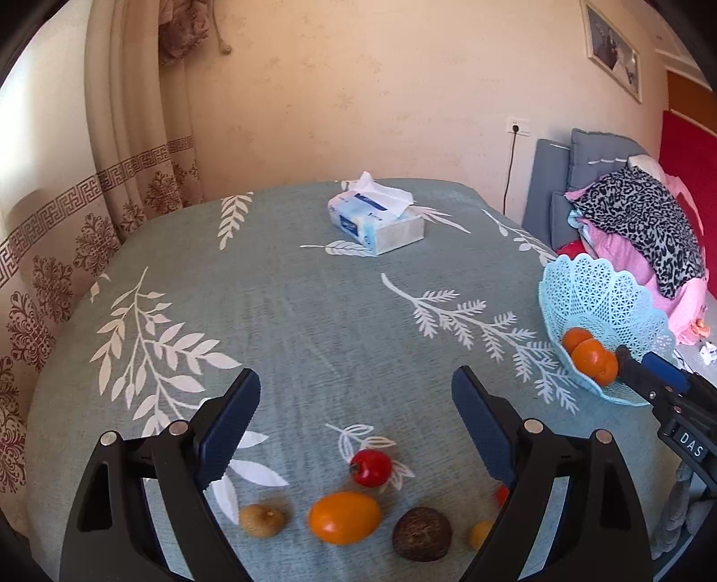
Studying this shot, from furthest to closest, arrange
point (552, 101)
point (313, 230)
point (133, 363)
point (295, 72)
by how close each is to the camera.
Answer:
1. point (552, 101)
2. point (295, 72)
3. point (313, 230)
4. point (133, 363)

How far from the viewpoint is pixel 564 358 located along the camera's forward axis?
19.0 centimetres

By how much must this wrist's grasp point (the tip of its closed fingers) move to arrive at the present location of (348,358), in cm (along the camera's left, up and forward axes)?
(0.6, -2.3, 11.9)

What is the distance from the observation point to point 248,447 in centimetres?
18.1

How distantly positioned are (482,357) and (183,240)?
0.481m

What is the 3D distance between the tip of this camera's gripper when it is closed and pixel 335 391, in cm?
10.6

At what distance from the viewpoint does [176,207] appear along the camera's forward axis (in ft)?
2.144

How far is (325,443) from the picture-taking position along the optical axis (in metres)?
0.188

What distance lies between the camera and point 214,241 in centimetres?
40.8

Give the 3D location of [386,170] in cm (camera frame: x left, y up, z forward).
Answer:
(-13.8, 55.0, 111.4)

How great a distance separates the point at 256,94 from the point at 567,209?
5.141ft

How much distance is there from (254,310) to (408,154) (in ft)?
3.527

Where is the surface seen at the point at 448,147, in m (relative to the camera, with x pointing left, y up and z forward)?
(-0.432, 0.690, 1.092)

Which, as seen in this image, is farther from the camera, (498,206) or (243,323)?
(498,206)

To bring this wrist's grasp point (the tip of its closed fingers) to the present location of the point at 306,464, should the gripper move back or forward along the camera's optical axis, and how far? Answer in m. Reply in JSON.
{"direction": "forward", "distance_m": 0.043}

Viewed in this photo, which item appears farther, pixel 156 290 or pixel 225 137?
pixel 225 137

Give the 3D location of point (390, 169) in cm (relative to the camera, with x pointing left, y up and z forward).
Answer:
(-15.2, 55.4, 111.2)

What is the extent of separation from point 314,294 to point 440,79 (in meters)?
1.172

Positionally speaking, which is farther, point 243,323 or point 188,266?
point 188,266

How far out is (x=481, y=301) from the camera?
30.7cm

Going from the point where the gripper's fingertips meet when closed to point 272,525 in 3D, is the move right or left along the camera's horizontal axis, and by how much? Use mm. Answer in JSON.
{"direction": "left", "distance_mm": 52}

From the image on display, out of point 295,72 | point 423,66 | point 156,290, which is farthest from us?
point 423,66

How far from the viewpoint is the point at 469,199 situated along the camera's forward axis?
20.43 inches

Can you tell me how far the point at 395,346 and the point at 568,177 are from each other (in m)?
1.628

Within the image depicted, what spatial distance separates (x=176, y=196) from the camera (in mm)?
638

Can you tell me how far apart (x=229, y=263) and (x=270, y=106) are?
2.772 feet

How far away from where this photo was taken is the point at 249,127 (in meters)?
0.871
